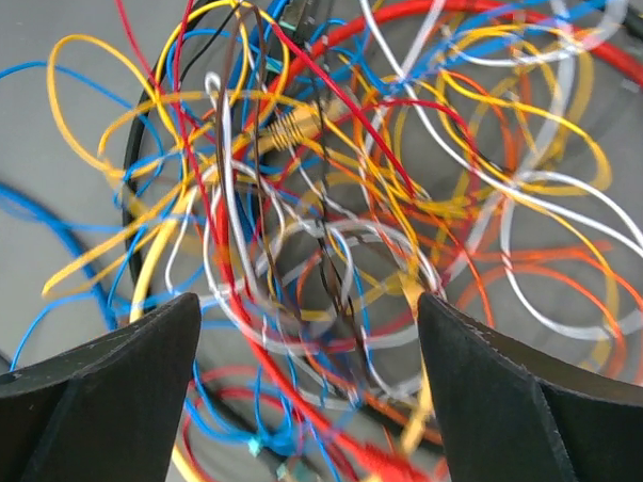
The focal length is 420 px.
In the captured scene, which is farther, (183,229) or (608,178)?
(183,229)

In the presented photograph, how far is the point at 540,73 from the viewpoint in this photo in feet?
0.609

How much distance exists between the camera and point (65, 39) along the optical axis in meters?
0.233

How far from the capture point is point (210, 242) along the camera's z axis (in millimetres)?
215

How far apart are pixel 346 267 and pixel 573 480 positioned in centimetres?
14.5

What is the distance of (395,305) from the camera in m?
0.203

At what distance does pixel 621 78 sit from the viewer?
182 mm

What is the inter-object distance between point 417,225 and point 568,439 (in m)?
0.142

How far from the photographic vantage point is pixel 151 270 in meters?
0.220

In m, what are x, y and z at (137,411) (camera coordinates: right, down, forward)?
(-0.043, 0.039, 0.095)

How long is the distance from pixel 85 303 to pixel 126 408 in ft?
0.590

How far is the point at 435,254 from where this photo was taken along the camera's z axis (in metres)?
0.197

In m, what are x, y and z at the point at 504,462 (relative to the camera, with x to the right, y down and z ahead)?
(0.037, 0.044, 0.082)

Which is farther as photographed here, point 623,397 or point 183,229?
point 183,229

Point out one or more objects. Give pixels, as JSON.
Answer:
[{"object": "cables", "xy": [330, 180]}]

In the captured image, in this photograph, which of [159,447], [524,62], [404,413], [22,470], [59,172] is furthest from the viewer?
[59,172]

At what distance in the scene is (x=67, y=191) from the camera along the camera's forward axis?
0.784ft

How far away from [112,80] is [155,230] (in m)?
0.087
